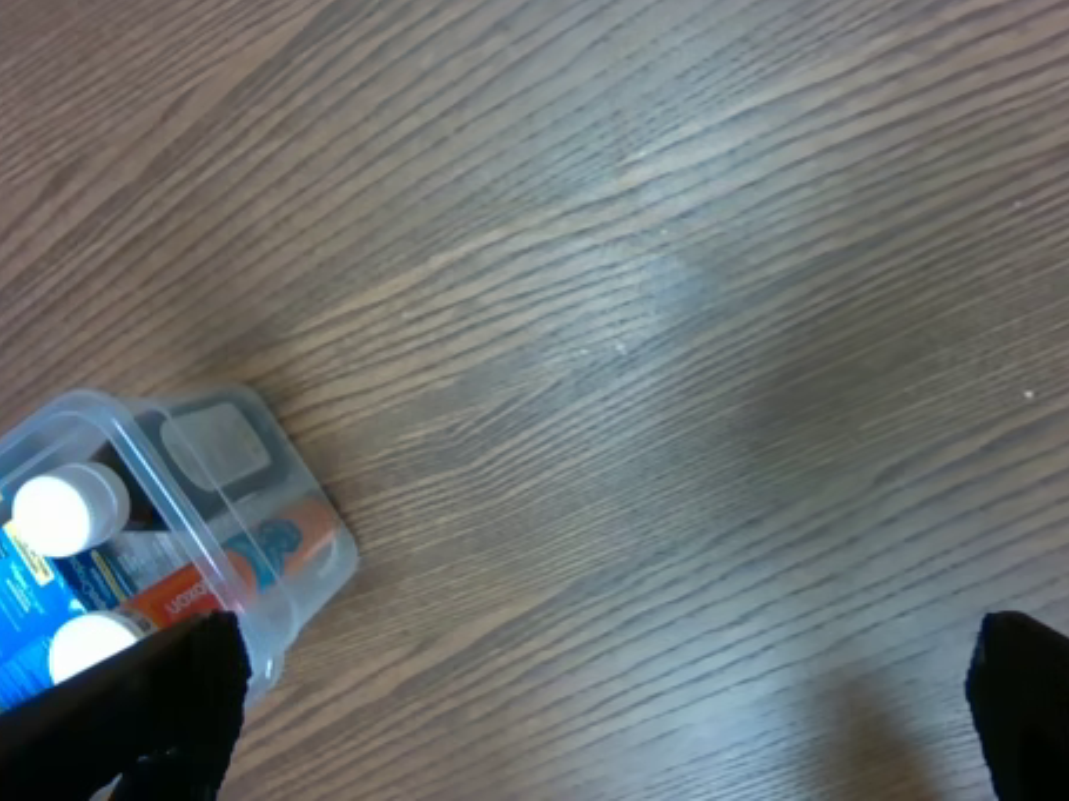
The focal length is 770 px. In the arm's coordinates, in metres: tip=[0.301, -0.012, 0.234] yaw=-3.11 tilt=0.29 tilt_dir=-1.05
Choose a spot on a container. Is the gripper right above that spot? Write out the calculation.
Container: at (198, 447)
Where the gripper would land: (678, 359)
Error right in the image ≈ -0.191 m
Error up in the image ≈ -0.032 m
Image right, in the arm's axes = (cos(yaw), sin(yaw)) = (cos(-3.11), sin(-3.11)) = (-1.000, -0.032)
Image up, in the arm's axes = (-sin(yaw), cos(yaw)) = (0.032, -1.000)
Move = error right × image right + error up × image up = -0.191 × (-1.000, -0.032) + (-0.032) × (0.032, -1.000) = (0.190, 0.038) m
New position = tip + move = (0.301, -0.012) + (0.190, 0.038) = (0.491, 0.026) m
Distance to move = √(0.190² + 0.038²) = 0.194 m
Lined up (within 0.02 m)? 0.194 ≥ 0.02, so no
